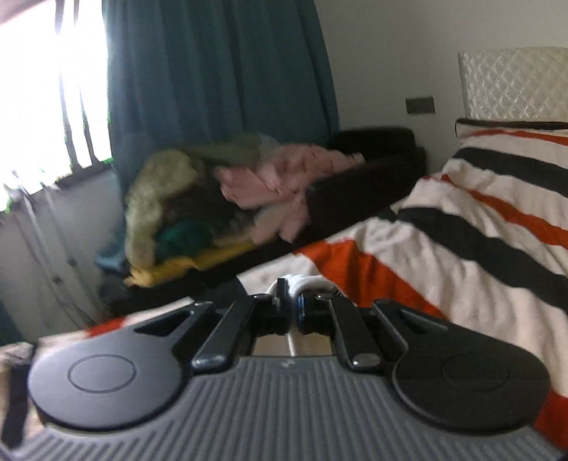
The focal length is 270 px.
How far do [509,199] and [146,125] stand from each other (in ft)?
4.974

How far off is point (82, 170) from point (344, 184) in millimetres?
1453

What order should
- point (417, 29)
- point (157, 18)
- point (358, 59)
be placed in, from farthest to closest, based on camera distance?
point (358, 59)
point (157, 18)
point (417, 29)

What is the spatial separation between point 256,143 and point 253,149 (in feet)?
0.298

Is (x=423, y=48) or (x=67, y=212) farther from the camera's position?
(x=67, y=212)

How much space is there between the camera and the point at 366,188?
0.931 meters

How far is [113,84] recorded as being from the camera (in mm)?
1079

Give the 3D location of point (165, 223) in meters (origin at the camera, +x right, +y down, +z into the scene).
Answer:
(-0.486, -0.027, 1.020)

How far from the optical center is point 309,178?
108.5 centimetres

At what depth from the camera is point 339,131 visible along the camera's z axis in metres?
1.717

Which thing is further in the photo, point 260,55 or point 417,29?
point 260,55

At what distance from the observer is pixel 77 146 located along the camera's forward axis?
47.19 inches

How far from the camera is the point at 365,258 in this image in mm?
386

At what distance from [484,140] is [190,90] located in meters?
1.392

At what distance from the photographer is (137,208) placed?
1.029 m

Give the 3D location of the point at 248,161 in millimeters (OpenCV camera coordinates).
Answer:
(-169, -323, 1213)

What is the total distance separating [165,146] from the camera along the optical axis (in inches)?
49.82

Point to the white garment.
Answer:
[306,282]
